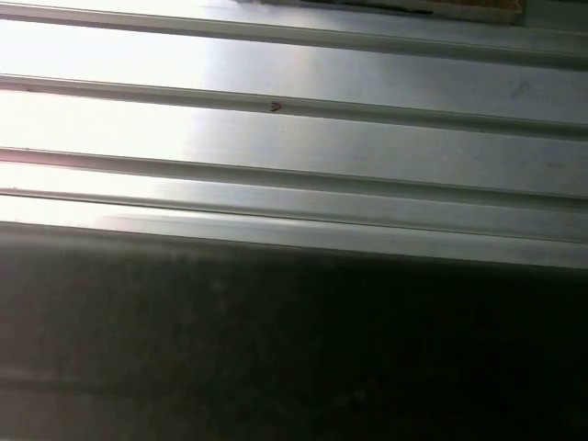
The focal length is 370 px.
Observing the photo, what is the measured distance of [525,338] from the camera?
130 millimetres

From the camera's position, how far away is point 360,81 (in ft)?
0.653

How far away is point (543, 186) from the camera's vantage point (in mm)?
191

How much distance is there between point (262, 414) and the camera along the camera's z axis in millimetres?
125

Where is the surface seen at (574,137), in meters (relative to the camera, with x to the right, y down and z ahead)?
(0.155, -0.048, 0.197)

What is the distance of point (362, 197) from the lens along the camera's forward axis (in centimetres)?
19.0

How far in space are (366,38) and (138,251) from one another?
16.4 cm

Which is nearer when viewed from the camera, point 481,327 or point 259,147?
point 481,327

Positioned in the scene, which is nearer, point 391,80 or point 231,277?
point 231,277

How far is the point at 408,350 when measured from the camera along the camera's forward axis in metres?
0.128

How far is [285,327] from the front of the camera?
130 millimetres

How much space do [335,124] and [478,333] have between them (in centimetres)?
12.3

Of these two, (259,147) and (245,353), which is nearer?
(245,353)

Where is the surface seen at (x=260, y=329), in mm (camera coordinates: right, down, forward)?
(-11, 37, 129)

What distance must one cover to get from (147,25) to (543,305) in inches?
9.13

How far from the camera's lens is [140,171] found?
19.1cm

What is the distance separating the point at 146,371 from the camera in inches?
5.20

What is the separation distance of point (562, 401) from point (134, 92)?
0.238m

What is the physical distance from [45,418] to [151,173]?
0.124m

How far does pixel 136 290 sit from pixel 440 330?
12.9 centimetres

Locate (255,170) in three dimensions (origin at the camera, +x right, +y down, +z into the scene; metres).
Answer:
(-0.019, -0.029, 0.194)
